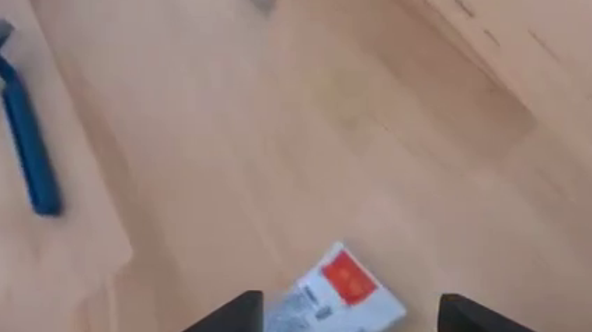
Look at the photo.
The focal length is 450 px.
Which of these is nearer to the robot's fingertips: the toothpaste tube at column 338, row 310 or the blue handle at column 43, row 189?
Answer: the toothpaste tube
